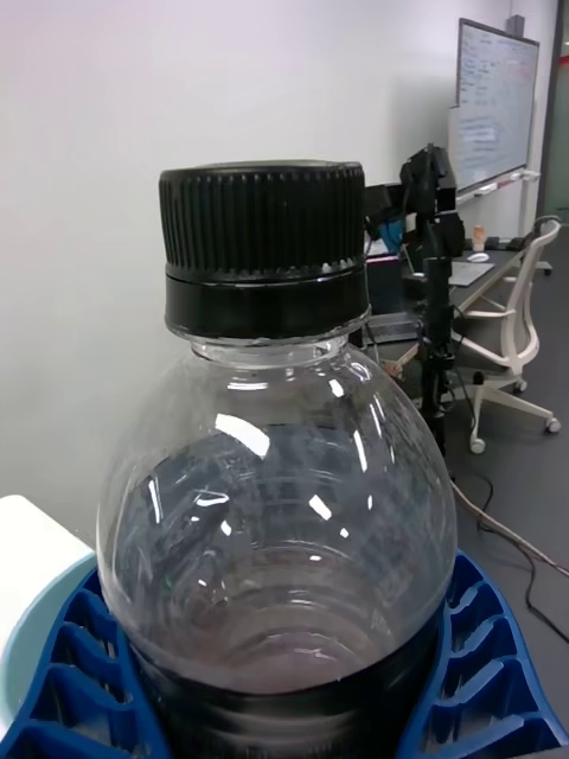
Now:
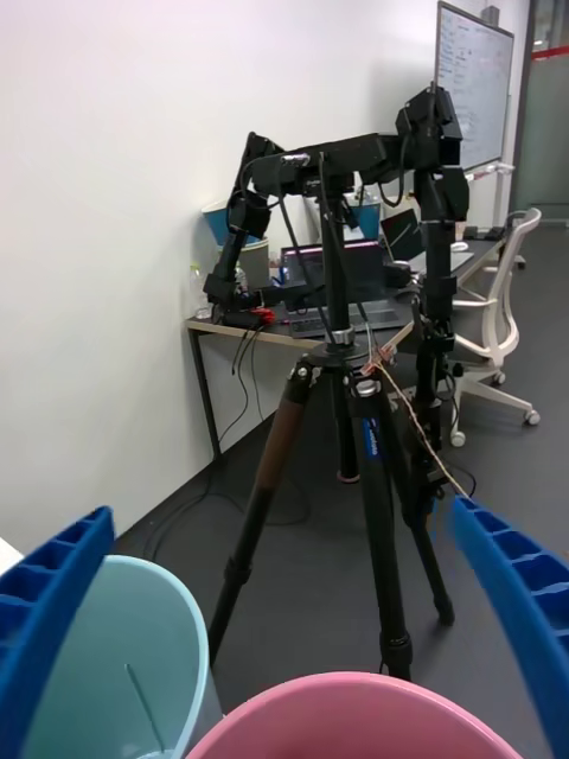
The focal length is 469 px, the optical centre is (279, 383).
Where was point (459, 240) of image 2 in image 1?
[480, 250]
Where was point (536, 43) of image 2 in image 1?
[564, 47]
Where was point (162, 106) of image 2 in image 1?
[194, 132]
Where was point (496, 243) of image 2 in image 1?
[517, 253]
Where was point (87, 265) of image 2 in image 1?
[124, 281]
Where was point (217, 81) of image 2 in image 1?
[245, 106]
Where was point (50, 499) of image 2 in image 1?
[89, 498]
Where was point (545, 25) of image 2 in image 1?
out of view
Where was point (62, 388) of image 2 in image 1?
[101, 395]
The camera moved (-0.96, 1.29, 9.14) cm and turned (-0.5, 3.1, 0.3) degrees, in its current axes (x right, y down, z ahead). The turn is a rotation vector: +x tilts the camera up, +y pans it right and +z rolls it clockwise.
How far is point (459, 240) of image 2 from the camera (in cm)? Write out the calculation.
In image 1: (480, 250)
Lens distortion: small
Corrected for the turn = (480, 250) rotated by (0.5, -3.1, -0.3) degrees = (450, 247)
Shift in x = 450 − 459 = -9 px, too small to triangulate
Depth by eye ≈ 239.6 cm
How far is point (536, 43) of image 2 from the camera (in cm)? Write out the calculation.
In image 1: (564, 47)
Lens distortion: too large to triangulate
Depth by eye ≈ 510.6 cm
